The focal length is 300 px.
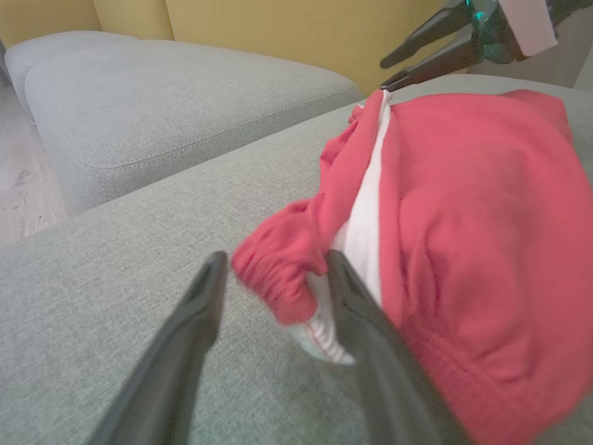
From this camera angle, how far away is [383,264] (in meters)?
0.098

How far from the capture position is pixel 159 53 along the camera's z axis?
0.797 meters

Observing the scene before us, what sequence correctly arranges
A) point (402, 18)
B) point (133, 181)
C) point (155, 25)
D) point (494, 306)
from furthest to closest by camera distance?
point (155, 25)
point (402, 18)
point (133, 181)
point (494, 306)

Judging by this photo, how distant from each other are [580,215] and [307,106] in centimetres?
46.9

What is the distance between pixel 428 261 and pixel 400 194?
36 millimetres

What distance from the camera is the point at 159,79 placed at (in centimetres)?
56.2

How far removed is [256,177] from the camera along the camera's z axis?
24.3cm

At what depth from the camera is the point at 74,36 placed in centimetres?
153.5

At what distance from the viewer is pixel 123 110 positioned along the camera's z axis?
0.463m

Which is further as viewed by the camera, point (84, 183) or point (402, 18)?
point (402, 18)

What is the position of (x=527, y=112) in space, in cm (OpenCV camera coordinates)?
(12.8, -6.1, 17.5)

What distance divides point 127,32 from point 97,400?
2019 millimetres

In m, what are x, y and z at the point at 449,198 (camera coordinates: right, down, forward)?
(0.053, -0.008, 0.108)

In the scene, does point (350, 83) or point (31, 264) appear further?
point (350, 83)

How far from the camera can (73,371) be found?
11.5cm

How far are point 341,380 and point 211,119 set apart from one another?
16.97 inches

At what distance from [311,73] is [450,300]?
0.615m

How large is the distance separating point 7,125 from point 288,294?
86.40 inches

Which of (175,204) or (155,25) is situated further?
(155,25)

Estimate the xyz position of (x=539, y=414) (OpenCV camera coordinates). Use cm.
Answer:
(7.0, 5.5, 8.6)

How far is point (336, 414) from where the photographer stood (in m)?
0.103

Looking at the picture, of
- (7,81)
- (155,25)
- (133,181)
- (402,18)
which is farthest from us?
(7,81)

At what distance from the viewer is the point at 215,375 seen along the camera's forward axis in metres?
0.113
